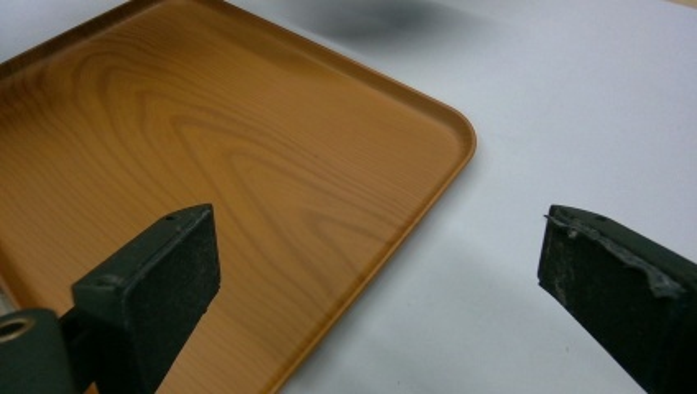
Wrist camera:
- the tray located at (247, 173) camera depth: 9.5 in
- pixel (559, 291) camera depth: 3.4 in
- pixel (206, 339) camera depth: 7.2 in
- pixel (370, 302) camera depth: 7.5 in
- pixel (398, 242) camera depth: 7.7 in
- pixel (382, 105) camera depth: 10.6 in
